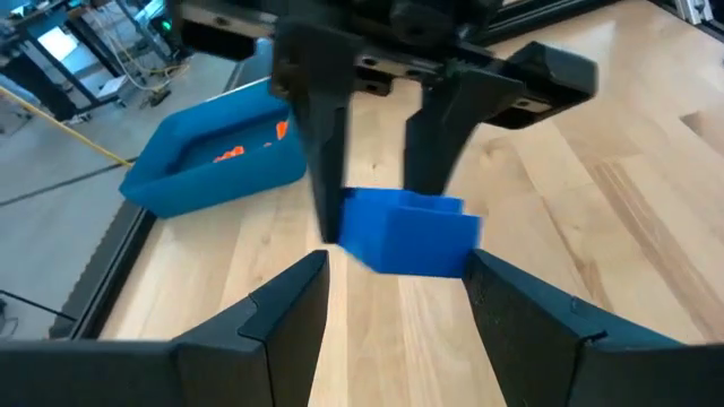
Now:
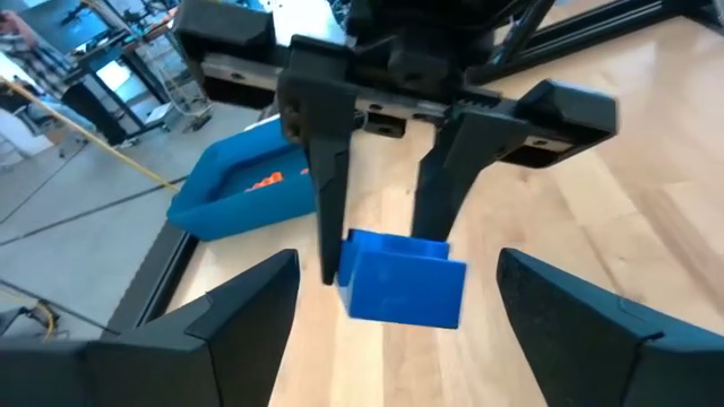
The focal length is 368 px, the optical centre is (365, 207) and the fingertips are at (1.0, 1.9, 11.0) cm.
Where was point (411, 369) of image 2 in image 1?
[375, 339]
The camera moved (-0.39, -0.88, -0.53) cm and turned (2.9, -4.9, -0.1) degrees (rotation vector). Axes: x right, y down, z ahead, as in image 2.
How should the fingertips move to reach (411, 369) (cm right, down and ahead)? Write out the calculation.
In image 1: (375, 339)
Lens distortion: small
Corrected for the turn = (375, 339) rotated by (-2.9, 4.9, 0.1) degrees = (407, 361)
Parallax in y = 361 − 369 = -8 px, too small to triangulate
Depth by eye ≈ 29.1 cm
Right of the camera = (x − centre x) × depth ÷ focal length = (411 − 365) × 29.1 ÷ 368 = 3.6 cm
Down from the camera = (y − centre y) × depth ÷ focal length = (369 − 207) × 29.1 ÷ 368 = 12.8 cm
From the fingertips = (right, down, depth) − fingertips = (3.6, 12.8, 29.1) − (1.0, 1.9, 11.0) = (2.6, 10.9, 18.1) cm
Would the fingertips close on that exact spot? no
